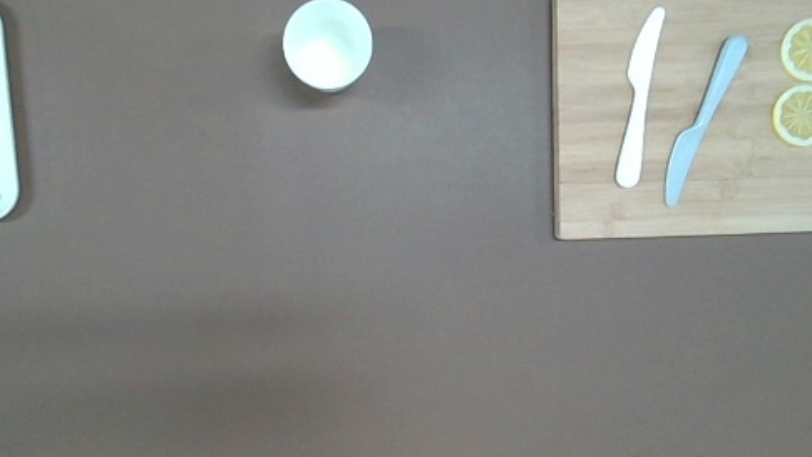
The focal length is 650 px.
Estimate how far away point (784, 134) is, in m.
0.63
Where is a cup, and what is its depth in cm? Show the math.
Position in the image: (327, 44)
Opposite edges: (295, 10), (359, 74)
Apparent span = sqrt((359 - 295)**2 + (74 - 10)**2) = 91 px
Real span ~ 7.6 cm
Depth = focal length * real span / apparent span = 650 * 7.6 / 91 = 54.3 cm
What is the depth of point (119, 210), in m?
0.64
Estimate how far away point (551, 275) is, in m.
0.65
